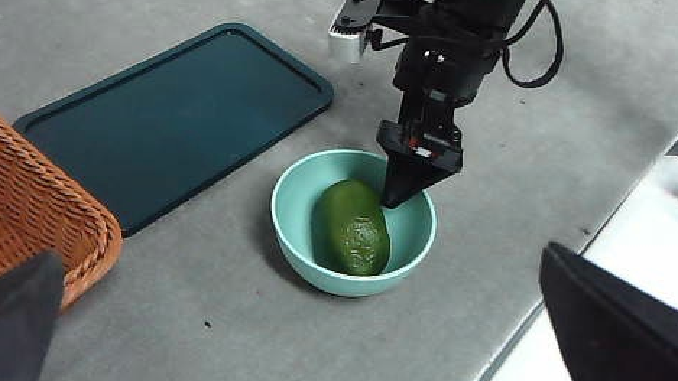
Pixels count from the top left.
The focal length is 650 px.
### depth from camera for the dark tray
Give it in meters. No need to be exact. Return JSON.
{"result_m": 0.59}

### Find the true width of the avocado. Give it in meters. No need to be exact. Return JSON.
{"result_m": 0.05}

